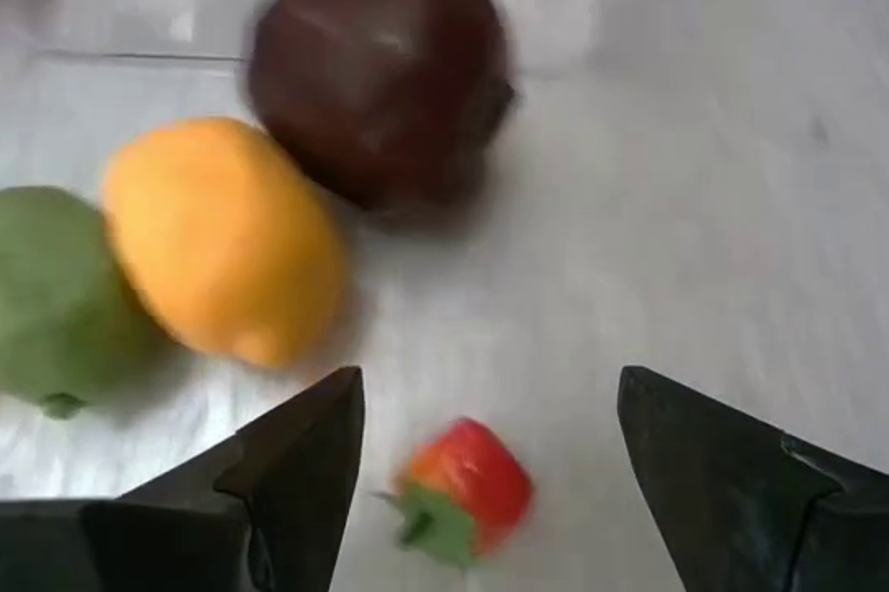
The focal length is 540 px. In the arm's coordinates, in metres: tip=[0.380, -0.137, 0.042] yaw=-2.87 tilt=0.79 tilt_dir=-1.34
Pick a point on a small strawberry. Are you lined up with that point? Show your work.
Small strawberry: at (460, 489)
Where the gripper would land if lowered vertically: (480, 422)
Error right in the image ≈ -0.005 m
Error up in the image ≈ -0.016 m
Image right, in the arm's axes = (cos(yaw), sin(yaw)) = (cos(-2.87), sin(-2.87)) = (-0.963, -0.268)
Image up, in the arm's axes = (-sin(yaw), cos(yaw)) = (0.268, -0.963)
Move = error right × image right + error up × image up = -0.005 × (-0.963, -0.268) + (-0.016) × (0.268, -0.963) = (0.001, 0.017) m
New position = tip + move = (0.380, -0.137) + (0.001, 0.017) = (0.381, -0.120) m
Distance to move = √(0.001² + 0.017²) = 0.017 m
Lined up (within 0.02 m)? 0.017 < 0.02, so yes
